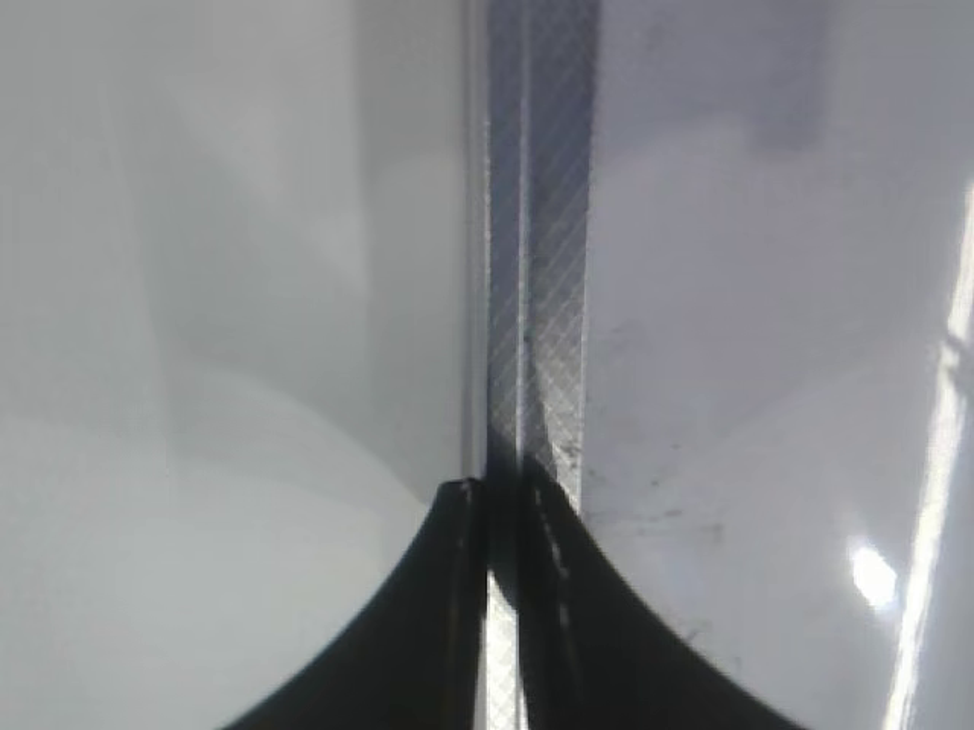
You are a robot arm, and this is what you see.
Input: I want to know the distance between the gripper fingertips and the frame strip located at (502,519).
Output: Around 0.4in, I'd say.
